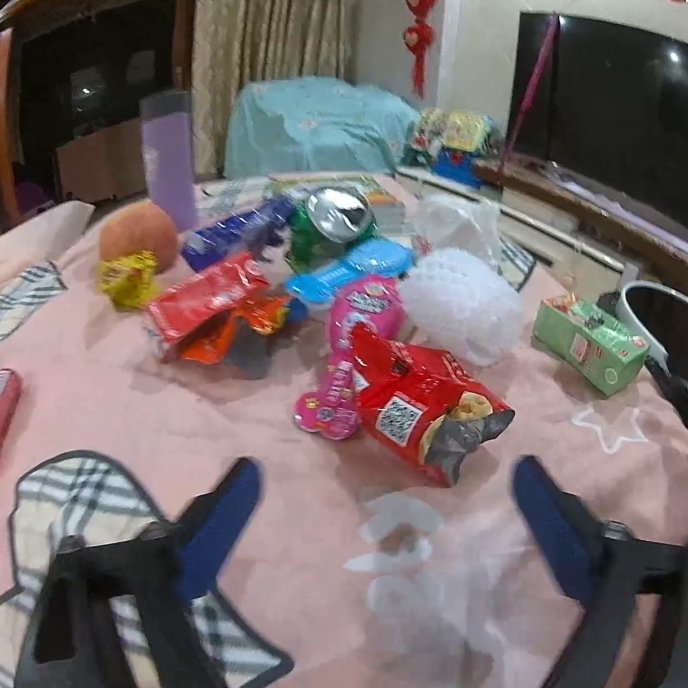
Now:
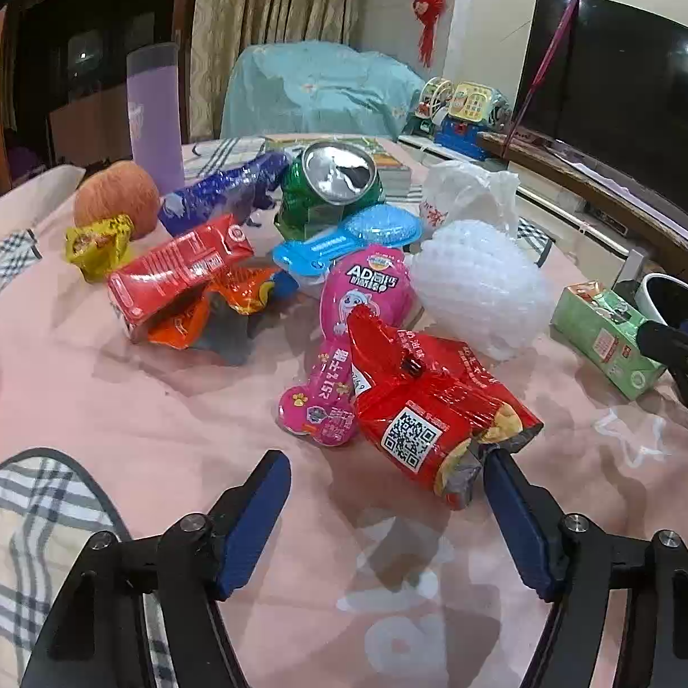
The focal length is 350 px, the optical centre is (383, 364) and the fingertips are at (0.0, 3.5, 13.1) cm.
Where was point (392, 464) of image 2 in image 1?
[388, 448]
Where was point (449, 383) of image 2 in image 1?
[428, 376]
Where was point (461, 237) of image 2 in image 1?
[439, 262]
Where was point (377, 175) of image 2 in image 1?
[371, 214]
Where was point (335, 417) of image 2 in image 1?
[342, 416]
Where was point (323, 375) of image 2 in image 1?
[330, 382]
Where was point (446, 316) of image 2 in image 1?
[431, 330]
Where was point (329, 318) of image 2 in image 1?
[334, 336]
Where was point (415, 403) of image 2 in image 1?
[401, 393]
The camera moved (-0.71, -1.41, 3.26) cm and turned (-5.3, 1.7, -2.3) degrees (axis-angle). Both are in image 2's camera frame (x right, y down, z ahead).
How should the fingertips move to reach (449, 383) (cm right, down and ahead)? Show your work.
Same point in image 1: (428, 376)
Lens distortion: small
Without the rotation = (428, 376) rotated by (5.3, -1.7, 2.3) degrees = (418, 345)
Shift in y = 345 − 383 = -38 px
Pixels from centre = 345 − 364 = -19 px
Depth = (focal length × move down − pixels from centre × move ahead) / shift = (350 × (-1.41) − (-19) × 3.26) / (-38) = (-493.5 − (-61.94)) / (-38) = -431.56 / (-38) = 11.4 cm
Right of the camera = (x − centre x) × depth / focal length = (449 − 383) × 11.4 / 350 = 2.1 cm
Down from the camera = (y − centre y) × depth / focal length = (383 − 364) × 11.4 / 350 = 0.6 cm
From the fingertips = (right, down, depth) − fingertips = (2.1, 0.6, 11.4) − (0.0, 3.5, 13.1) = (2.1, -2.9, -1.7) cm
Would closing now pinch that exact spot? no
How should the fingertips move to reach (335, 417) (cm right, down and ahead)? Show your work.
Same point in image 1: (342, 416)
Lens distortion: small
Without the rotation = (342, 416) rotated by (5.3, -1.7, 2.3) degrees = (330, 382)
Shift in y = 382 − 417 = -35 px
Pixels from centre = 382 − 364 = 18 px
Depth = (focal length × move down − pixels from centre × move ahead) / shift = (350 × (-1.41) − 18 × 3.26) / (-35) = (-493.5 − 58.68) / (-35) = -552.18 / (-35) = 15.8 cm
Right of the camera = (x − centre x) × depth / focal length = (335 − 383) × 15.8 / 350 = -2.2 cm
Down from the camera = (y − centre y) × depth / focal length = (417 − 364) × 15.8 / 350 = 2.4 cm
From the fingertips = (right, down, depth) − fingertips = (-2.2, 2.4, 15.8) − (0.0, 3.5, 13.1) = (-2.2, -1.1, 2.7) cm
Would closing now pinch that exact spot? no
